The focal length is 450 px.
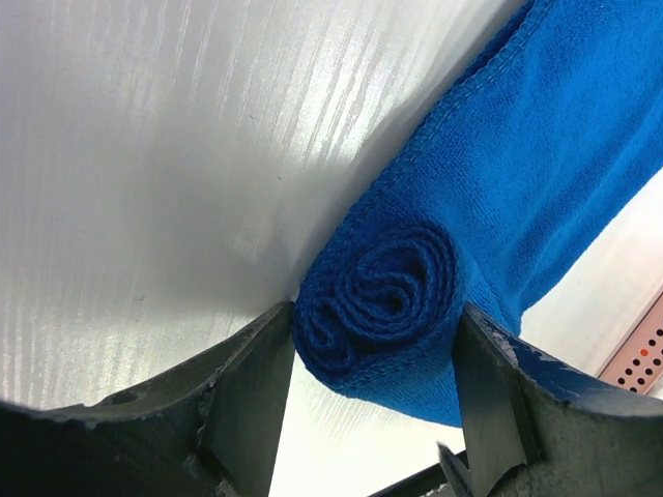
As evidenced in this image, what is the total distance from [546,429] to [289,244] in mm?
90

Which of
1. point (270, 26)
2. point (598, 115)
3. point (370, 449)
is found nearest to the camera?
point (270, 26)

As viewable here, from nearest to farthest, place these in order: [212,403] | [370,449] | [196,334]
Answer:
[212,403]
[196,334]
[370,449]

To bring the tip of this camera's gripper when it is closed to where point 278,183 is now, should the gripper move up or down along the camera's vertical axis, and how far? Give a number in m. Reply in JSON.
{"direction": "up", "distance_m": 0.036}

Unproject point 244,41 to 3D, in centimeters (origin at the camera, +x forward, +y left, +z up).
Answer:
(9.7, 1.8, 4.4)

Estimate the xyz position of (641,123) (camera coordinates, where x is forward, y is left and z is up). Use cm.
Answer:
(18.4, -13.7, 5.5)

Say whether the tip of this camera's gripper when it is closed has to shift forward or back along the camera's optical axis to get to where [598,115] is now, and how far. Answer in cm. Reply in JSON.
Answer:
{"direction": "forward", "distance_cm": 2.1}

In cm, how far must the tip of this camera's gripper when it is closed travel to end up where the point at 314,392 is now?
6.1

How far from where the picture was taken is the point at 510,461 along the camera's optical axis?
3.11 inches

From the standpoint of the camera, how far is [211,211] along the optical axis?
4.57 inches

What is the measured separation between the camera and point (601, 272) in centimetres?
30.7

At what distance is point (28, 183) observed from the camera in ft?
0.301

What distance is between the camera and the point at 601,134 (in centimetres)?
17.7

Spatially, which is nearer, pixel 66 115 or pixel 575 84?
pixel 66 115

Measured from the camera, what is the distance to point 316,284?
0.139 m

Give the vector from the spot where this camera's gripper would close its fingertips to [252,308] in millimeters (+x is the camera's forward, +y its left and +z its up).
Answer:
(-7, 37, 1)

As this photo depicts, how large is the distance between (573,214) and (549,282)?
4.6cm

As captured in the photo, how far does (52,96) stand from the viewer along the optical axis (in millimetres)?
86

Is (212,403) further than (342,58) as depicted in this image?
No

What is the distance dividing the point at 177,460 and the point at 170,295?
6.5 centimetres

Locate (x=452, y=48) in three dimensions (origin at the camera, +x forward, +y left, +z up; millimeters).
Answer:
(127, -35, 58)

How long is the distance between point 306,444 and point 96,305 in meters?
0.131

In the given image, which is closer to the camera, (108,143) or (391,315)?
(108,143)

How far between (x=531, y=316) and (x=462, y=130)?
0.184m

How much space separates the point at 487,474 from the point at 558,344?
0.292 metres

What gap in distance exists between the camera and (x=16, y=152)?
8.8cm

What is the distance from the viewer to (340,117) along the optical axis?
0.120 metres
